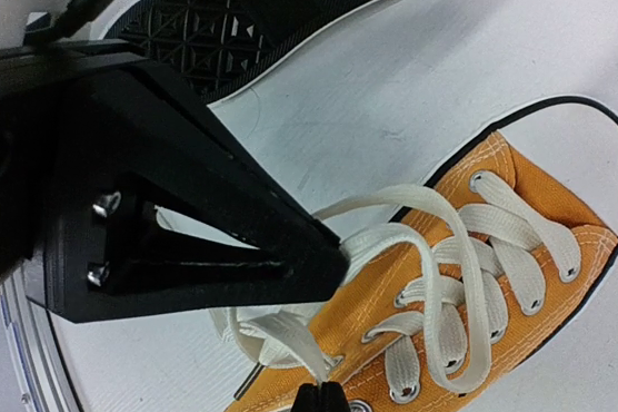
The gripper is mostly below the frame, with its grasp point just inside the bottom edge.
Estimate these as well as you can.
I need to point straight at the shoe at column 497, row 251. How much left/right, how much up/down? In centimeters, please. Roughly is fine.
Go 6 centimeters right and 2 centimeters up.
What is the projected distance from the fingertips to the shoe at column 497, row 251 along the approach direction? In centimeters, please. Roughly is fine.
Still 4 centimeters.
